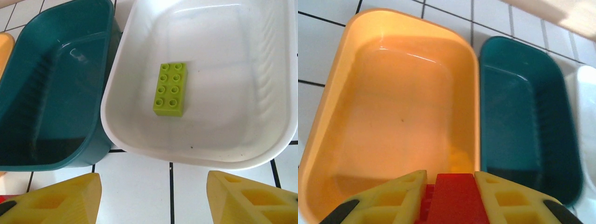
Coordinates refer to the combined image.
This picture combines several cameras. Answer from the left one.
To aim the arm at the white tub at pixel (223,47), jog it 4 inches to the right and 2 inches up.
Along the gripper's pointing direction, the white tub at pixel (223,47) lies ahead of the fingertips by 7 inches.
